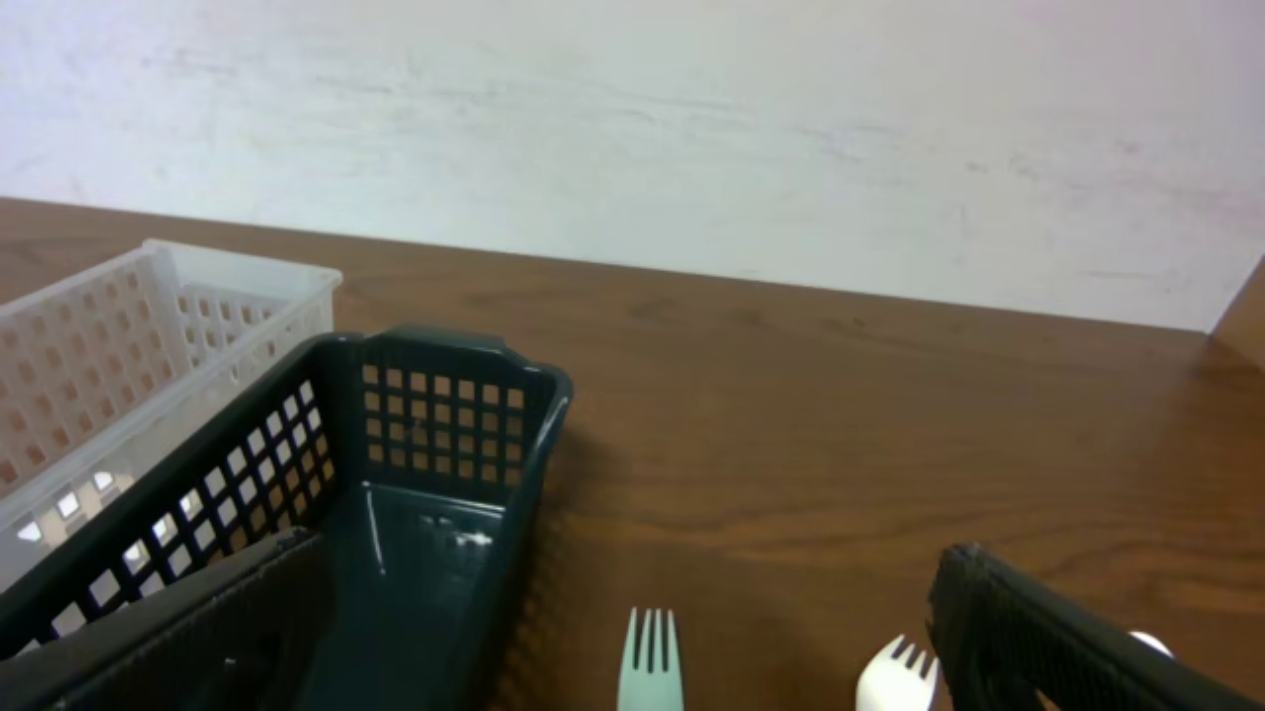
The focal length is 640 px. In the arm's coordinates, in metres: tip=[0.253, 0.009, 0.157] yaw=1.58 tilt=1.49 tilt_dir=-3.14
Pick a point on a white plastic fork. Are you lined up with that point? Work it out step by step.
White plastic fork: at (643, 680)
Spot straight below the gripper: below the image
Error right in the image ≈ 0.013 m
Error up in the image ≈ 0.094 m
Image right, in the arm's axes = (cos(yaw), sin(yaw)) = (cos(1.58), sin(1.58)) = (-0.009, 1.000)
Image up, in the arm's axes = (-sin(yaw), cos(yaw)) = (-1.000, -0.009)
Move = error right * image right + error up * image up = 0.013 * (-0.009, 1.000) + 0.094 * (-1.000, -0.009) = (-0.094, 0.012) m
Goal = tip + move = (0.253, 0.009) + (-0.094, 0.012) = (0.159, 0.021) m
Length of the move = sqrt((-0.094)^2 + 0.012^2) = 0.095 m
Lined up (within 0.02 m)? 0.095 >= 0.02, so no
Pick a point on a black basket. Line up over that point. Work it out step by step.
Black basket: at (380, 447)
Spot straight below the gripper: below the image
Error right in the image ≈ -0.124 m
Error up in the image ≈ 0.199 m
Image right, in the arm's axes = (cos(yaw), sin(yaw)) = (cos(1.58), sin(1.58)) = (-0.009, 1.000)
Image up, in the arm's axes = (-sin(yaw), cos(yaw)) = (-1.000, -0.009)
Move = error right * image right + error up * image up = -0.124 * (-0.009, 1.000) + 0.199 * (-1.000, -0.009) = (-0.198, -0.126) m
Goal = tip + move = (0.253, 0.009) + (-0.198, -0.126) = (0.055, -0.117) m
Length of the move = sqrt((-0.198)^2 + (-0.126)^2) = 0.235 m
Lined up already (within 0.02 m)? 0.235 >= 0.02, so no
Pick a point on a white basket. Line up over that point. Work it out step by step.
White basket: at (139, 344)
Spot straight below the gripper: below the image
Error right in the image ≈ -0.272 m
Error up in the image ≈ 0.247 m
Image right, in the arm's axes = (cos(yaw), sin(yaw)) = (cos(1.58), sin(1.58)) = (-0.009, 1.000)
Image up, in the arm's axes = (-sin(yaw), cos(yaw)) = (-1.000, -0.009)
Move = error right * image right + error up * image up = -0.272 * (-0.009, 1.000) + 0.247 * (-1.000, -0.009) = (-0.245, -0.274) m
Goal = tip + move = (0.253, 0.009) + (-0.245, -0.274) = (0.008, -0.265) m
Length of the move = sqrt((-0.245)^2 + (-0.274)^2) = 0.368 m
Lined up already (within 0.02 m)? 0.368 >= 0.02, so no
